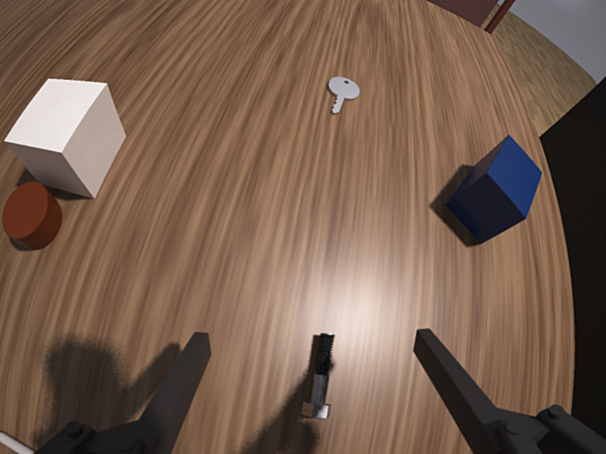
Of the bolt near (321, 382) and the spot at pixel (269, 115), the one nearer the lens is the bolt near (321, 382).
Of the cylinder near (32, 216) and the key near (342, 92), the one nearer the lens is the cylinder.
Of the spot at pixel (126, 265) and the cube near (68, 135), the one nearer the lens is the cube near (68, 135).
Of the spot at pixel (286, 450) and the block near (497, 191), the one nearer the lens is the spot at pixel (286, 450).
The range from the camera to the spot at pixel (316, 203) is 18 cm.
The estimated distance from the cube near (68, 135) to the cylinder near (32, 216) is 5 cm.
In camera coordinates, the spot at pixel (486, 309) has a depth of 18 cm.
